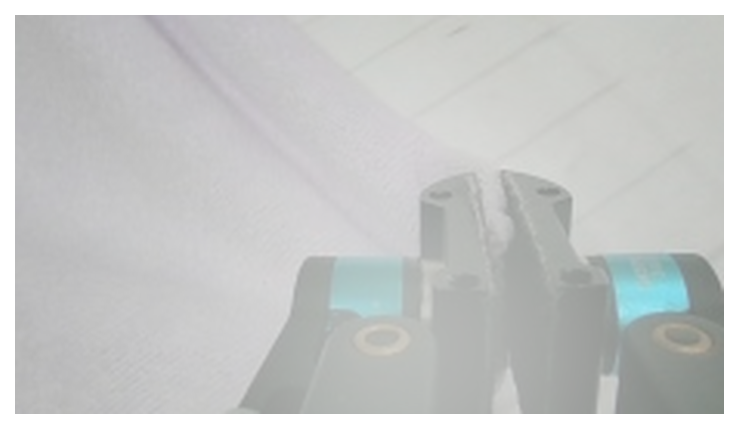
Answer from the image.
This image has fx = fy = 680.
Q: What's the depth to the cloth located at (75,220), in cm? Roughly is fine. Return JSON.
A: {"result_cm": 15}
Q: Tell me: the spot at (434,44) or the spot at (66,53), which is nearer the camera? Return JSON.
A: {"result": "spot at (434,44)"}
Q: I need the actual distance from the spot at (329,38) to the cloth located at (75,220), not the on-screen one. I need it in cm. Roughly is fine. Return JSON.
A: {"result_cm": 7}
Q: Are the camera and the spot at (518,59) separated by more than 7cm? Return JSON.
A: {"result": true}
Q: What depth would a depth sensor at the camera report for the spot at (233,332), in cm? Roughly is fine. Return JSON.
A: {"result_cm": 12}
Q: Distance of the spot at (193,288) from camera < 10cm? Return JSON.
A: {"result": false}
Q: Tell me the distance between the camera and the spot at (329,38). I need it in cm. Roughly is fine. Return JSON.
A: {"result_cm": 15}
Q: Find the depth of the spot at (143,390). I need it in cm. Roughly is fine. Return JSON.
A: {"result_cm": 13}
